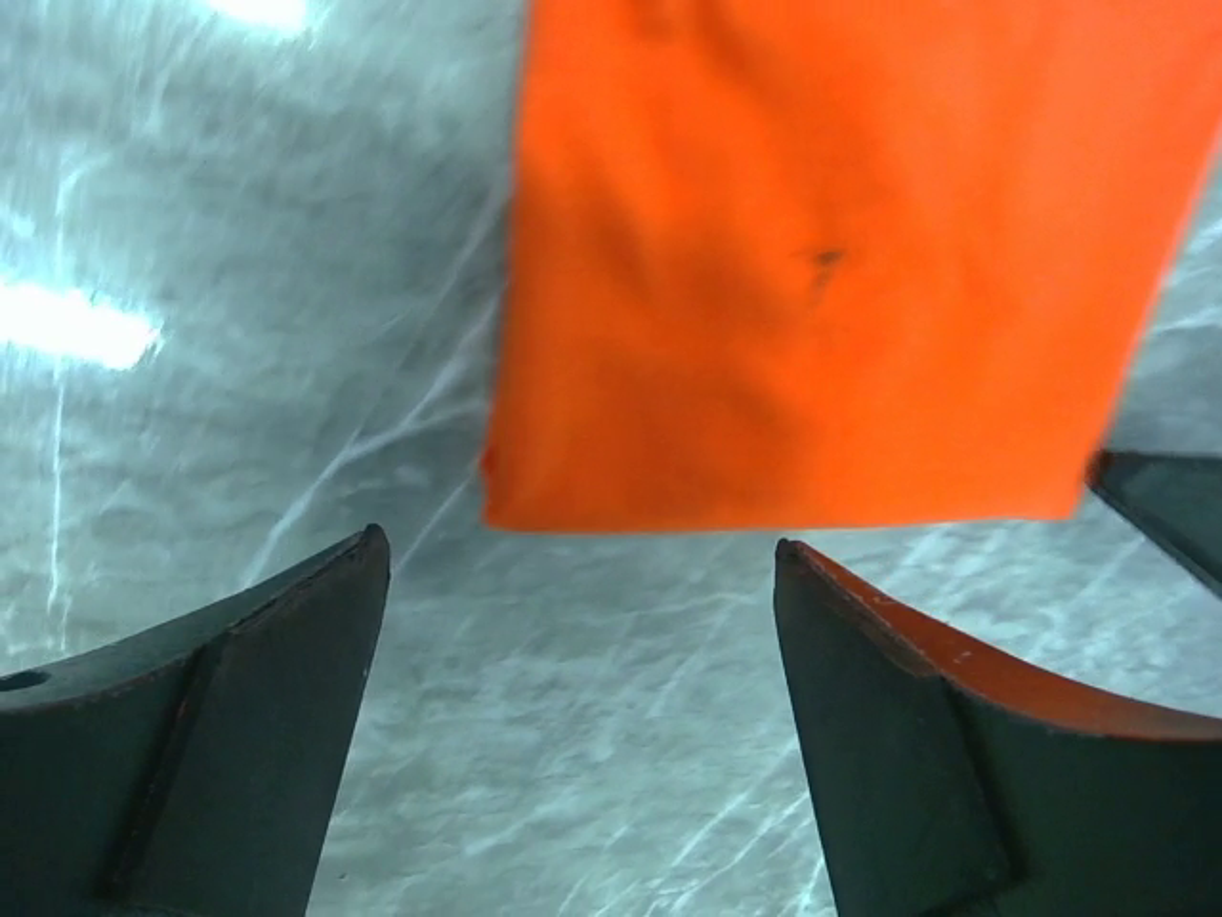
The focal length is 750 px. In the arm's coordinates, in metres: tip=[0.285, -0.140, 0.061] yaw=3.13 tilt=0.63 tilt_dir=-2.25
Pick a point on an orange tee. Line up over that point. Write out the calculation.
Orange tee: pixel (842, 249)
Going straight down, the gripper lands at: (511, 468)
Offset right in the picture ≈ 0.086 m
Offset up in the picture ≈ 0.051 m
Picture right, in the arm's axes = (cos(yaw), sin(yaw)) = (cos(3.13), sin(3.13)) = (-1.000, 0.012)
Picture up, in the arm's axes = (-sin(yaw), cos(yaw)) = (-0.012, -1.000)
Move = offset right × picture right + offset up × picture up = 0.086 × (-1.000, 0.012) + 0.051 × (-0.012, -1.000) = (-0.087, -0.050) m
Target = tip + move = (0.285, -0.140) + (-0.087, -0.050) = (0.198, -0.190) m
Length of the move = √((-0.087)² + (-0.050)²) = 0.100 m
Lined up already (within 0.02 m)? 0.100 ≥ 0.02, so no
